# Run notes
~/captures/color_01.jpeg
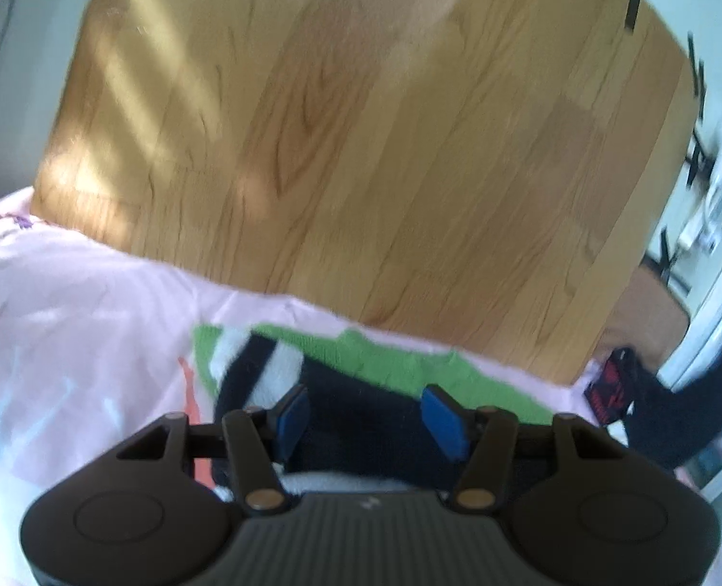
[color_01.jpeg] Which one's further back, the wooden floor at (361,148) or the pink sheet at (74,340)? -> the wooden floor
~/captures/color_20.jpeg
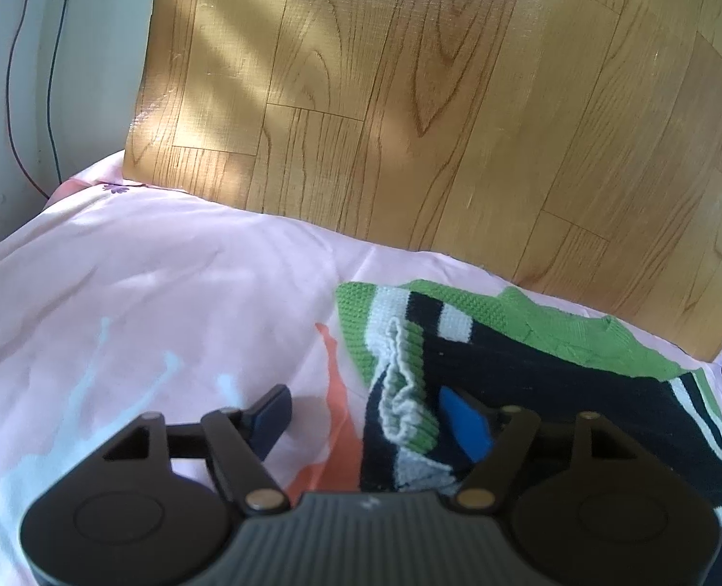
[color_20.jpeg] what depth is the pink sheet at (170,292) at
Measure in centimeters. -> roughly 19.9 cm
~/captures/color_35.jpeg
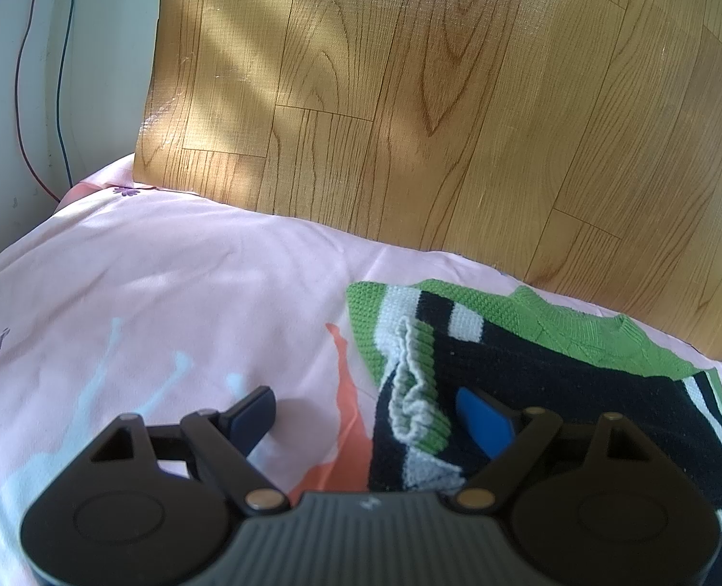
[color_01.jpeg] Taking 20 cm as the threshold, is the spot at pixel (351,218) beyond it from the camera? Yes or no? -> yes
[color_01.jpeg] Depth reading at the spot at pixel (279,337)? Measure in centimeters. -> roughly 27.8 cm
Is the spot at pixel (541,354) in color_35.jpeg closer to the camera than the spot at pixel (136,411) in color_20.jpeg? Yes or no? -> no
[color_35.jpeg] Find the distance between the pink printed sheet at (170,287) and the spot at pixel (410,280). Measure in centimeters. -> roughly 17.1 cm
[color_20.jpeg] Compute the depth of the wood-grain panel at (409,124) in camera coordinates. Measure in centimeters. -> roughly 27.3 cm
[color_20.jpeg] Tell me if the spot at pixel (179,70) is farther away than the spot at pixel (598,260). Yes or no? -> no
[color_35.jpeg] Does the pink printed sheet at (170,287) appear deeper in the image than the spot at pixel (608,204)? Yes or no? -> no
